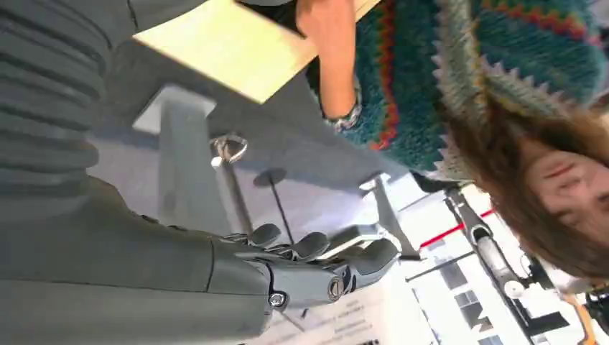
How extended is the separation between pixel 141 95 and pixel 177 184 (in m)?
0.483

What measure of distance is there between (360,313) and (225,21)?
540.2 centimetres

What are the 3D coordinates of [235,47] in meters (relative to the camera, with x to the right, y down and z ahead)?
(-0.103, -0.191, 0.462)

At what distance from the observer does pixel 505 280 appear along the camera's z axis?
5.019 ft

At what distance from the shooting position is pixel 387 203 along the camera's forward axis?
3454 mm

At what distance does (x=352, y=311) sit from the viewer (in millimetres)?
5151

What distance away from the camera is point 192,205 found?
49.57 inches

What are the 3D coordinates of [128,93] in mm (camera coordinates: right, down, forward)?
(-784, -363, 1373)

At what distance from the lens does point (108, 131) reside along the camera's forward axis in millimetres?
1514

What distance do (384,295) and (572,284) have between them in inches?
160.41

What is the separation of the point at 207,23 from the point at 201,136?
1120 mm

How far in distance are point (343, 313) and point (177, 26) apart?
5.462 m

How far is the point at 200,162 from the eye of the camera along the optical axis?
1.393 metres

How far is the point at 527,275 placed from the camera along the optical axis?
62.05 inches

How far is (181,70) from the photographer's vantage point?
137.8 cm

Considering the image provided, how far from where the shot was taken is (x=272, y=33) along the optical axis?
46.6cm

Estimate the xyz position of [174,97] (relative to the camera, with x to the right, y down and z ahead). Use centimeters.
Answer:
(-61.0, -36.0, 144.3)
